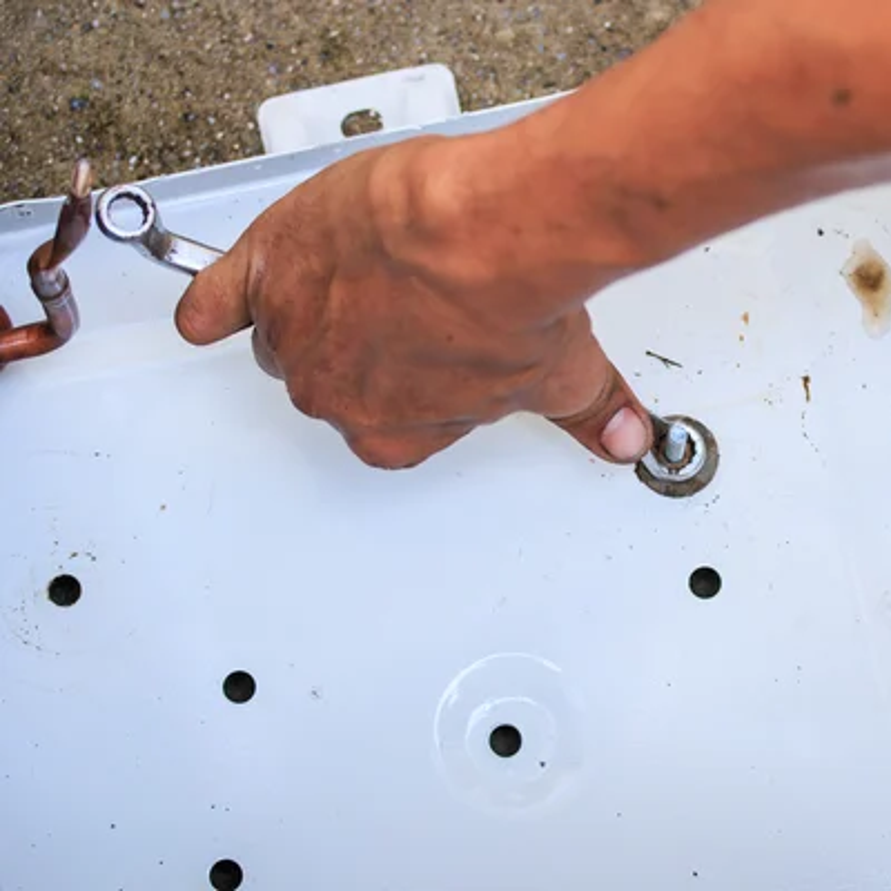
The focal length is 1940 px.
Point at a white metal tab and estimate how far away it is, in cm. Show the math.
Pixel: (357, 108)
Edge pixels: (261, 128), (455, 90)
Size in pixels = sqrt((455 - 261)**2 + (128 - 90)**2) = 198 px
Real size ~ 7.3 cm
Depth = focal length * real size / size in pixels = 1940 * 7.3 / 198 = 71.5 cm
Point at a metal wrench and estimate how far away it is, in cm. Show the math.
Pixel: (152, 232)
Edge pixels: (101, 197), (203, 268)
Size in pixels = sqrt((203 - 101)**2 + (268 - 197)**2) = 124 px
Real size ~ 3.9 cm
Depth = focal length * real size / size in pixels = 1940 * 3.9 / 124 = 61.0 cm
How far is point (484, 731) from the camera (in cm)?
66.3
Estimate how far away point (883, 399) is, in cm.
69.1
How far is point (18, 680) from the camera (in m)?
0.657
